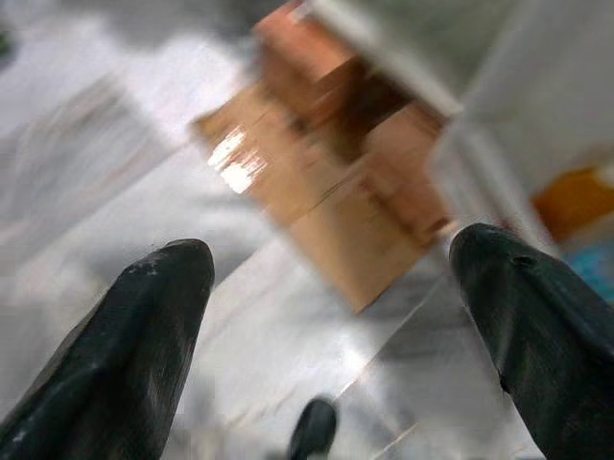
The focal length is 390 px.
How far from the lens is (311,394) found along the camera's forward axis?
27.80 inches

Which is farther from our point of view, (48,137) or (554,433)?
(48,137)

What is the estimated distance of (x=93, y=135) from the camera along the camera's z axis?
2.991ft

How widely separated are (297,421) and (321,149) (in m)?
0.582

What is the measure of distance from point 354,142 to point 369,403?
0.573 metres

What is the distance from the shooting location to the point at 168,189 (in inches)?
34.22

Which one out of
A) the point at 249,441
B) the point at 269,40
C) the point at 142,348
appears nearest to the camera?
the point at 142,348

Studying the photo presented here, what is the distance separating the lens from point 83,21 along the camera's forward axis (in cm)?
103.9

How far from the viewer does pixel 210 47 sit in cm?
102.6

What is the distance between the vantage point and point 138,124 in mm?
928

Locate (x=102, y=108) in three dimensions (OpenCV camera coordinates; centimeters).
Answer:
(-49.5, -29.4, 93.8)

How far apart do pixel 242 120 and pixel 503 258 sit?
0.926 metres

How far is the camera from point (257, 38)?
41.10 inches

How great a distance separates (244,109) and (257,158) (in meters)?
0.143

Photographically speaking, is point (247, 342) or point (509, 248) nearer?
point (509, 248)

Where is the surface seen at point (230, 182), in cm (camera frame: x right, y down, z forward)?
(-17.3, -10.8, 88.0)

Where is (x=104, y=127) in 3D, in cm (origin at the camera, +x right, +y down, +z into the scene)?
(-48.1, -24.3, 91.9)

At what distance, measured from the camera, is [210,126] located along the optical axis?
93.2 cm

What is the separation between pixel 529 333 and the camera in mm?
71

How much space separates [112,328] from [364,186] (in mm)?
857

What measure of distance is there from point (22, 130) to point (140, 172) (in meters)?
0.305

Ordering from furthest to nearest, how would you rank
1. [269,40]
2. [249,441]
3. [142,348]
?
[269,40] > [249,441] > [142,348]

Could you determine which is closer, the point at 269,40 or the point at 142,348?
the point at 142,348
